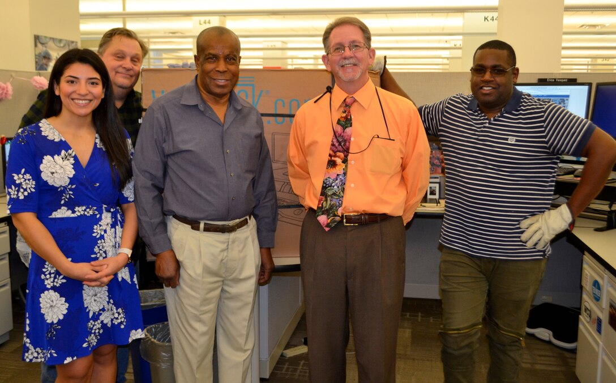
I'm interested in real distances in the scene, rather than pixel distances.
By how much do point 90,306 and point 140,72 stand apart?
45.6 inches

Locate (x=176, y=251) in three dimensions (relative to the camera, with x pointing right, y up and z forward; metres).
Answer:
(-0.46, -0.21, 1.70)

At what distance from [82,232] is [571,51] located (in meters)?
12.7

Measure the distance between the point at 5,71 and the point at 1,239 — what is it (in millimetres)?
1370

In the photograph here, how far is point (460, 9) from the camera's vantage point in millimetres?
4062

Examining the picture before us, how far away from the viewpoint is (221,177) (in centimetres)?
168

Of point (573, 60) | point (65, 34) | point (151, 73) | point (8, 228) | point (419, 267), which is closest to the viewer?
point (151, 73)

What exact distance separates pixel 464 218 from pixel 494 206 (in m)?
0.12

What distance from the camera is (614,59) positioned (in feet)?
38.0

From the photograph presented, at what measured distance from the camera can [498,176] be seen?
177cm

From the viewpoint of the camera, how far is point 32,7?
504 centimetres

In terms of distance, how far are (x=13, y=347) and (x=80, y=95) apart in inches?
82.2

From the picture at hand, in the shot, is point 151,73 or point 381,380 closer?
point 381,380

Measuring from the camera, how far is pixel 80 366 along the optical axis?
5.18 feet

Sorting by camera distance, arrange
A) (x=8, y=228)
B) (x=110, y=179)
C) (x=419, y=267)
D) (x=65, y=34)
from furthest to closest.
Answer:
1. (x=65, y=34)
2. (x=419, y=267)
3. (x=8, y=228)
4. (x=110, y=179)

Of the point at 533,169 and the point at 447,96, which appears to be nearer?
the point at 533,169

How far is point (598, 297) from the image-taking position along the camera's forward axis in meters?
2.18

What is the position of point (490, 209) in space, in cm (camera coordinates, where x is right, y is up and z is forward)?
(67, -7, 179)

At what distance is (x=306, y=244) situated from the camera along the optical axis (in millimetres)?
1730

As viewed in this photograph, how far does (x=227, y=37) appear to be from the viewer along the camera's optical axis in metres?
1.67

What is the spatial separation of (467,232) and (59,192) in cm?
143

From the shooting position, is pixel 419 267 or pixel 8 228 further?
pixel 419 267

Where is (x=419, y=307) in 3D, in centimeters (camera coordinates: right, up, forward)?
(82, -85, 356)
